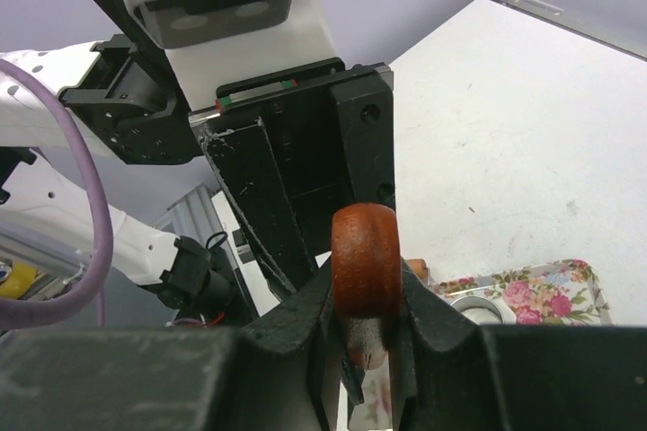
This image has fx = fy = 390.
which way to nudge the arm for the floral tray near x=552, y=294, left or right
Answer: right
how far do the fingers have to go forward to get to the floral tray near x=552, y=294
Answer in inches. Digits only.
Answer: 6
